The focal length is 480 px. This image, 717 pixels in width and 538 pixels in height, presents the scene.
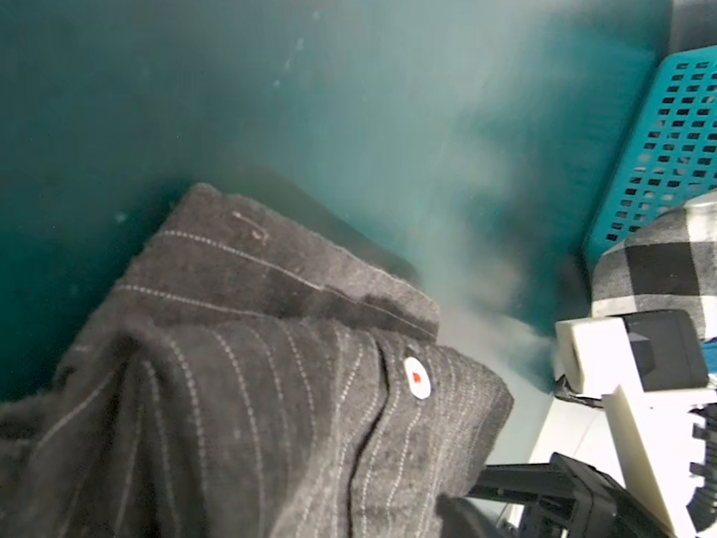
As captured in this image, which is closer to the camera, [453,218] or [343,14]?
[343,14]

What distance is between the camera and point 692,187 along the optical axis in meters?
0.455

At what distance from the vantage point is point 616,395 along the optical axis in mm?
261

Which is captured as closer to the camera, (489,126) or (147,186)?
(147,186)

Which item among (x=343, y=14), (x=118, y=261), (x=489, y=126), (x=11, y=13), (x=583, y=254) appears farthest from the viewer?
(x=583, y=254)

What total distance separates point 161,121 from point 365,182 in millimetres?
74

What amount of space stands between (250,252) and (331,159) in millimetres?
41

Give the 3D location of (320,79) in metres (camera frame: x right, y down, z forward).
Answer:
(-0.010, -0.043, 0.117)

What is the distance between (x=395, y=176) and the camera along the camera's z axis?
0.160 metres

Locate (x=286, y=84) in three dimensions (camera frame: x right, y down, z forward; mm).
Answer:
(-17, -39, 108)

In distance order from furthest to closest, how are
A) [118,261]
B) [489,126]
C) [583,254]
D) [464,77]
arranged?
1. [583,254]
2. [489,126]
3. [464,77]
4. [118,261]

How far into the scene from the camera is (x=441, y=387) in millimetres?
151

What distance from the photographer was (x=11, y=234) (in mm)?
66

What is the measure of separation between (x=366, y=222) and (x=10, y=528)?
0.117 meters

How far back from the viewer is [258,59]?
0.099 meters

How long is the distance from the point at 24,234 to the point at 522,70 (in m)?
0.199

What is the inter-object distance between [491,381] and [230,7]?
0.505 feet

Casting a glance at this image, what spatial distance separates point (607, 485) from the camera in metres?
0.273

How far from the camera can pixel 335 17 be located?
0.114 m

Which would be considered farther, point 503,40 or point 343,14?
point 503,40

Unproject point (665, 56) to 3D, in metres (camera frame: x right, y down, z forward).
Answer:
(0.240, -0.163, 0.464)

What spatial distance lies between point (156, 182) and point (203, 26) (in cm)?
2.8

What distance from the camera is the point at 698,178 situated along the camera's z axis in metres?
0.454
